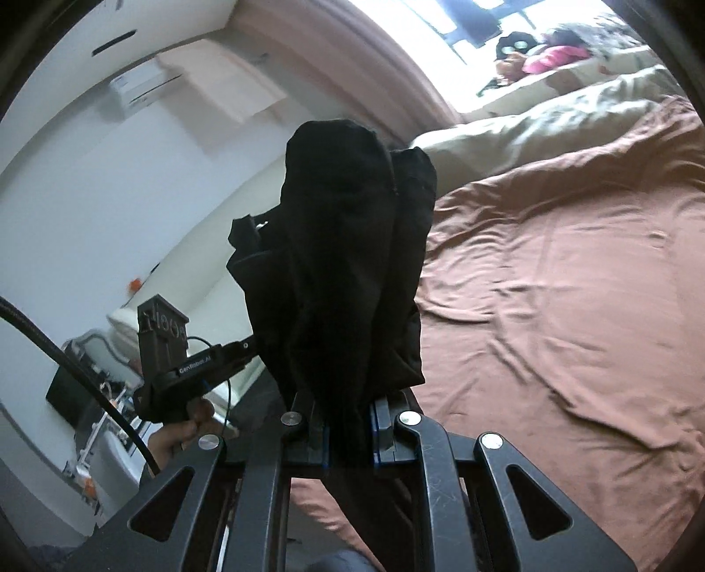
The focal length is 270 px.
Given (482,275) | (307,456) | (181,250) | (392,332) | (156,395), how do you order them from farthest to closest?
(181,250) > (482,275) > (156,395) > (392,332) > (307,456)

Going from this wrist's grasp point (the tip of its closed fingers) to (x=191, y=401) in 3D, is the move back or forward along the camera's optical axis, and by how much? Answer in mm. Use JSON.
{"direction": "forward", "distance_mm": 72}

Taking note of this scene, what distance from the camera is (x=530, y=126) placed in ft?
2.238

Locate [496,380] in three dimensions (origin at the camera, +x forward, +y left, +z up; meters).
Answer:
(0.397, -0.253, -0.143)

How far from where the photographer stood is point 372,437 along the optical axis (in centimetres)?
7.7

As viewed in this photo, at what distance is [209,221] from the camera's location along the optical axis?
1.081 metres

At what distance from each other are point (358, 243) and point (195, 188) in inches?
55.99

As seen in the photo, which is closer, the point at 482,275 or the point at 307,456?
the point at 307,456

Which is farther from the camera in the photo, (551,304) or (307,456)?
(551,304)

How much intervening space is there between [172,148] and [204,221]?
1.754 ft

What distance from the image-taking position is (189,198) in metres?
1.122

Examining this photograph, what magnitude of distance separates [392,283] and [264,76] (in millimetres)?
1775

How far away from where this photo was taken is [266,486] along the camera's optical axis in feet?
0.167

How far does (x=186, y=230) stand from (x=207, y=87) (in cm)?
80.2

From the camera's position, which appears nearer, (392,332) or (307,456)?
(307,456)

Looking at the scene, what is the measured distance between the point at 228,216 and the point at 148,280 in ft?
1.560

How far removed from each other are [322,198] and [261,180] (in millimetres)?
1349

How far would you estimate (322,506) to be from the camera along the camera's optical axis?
0.405 meters

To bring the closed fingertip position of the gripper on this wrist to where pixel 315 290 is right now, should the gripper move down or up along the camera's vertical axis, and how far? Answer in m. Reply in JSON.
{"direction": "up", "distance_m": 0.039}

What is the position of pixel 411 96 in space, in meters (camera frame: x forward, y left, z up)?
(1.151, -0.345, 1.095)

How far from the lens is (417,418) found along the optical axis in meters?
0.078

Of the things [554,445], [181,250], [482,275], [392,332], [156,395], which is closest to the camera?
[392,332]

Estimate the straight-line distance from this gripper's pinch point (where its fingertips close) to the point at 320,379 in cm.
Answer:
4.5

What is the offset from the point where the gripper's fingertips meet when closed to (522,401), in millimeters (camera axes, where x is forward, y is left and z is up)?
(204, -268, -124)

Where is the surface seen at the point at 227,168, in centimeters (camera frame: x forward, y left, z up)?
(124.5, 65.2, 69.8)

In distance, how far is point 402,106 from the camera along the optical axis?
122.9 centimetres

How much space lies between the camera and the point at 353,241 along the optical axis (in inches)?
3.20
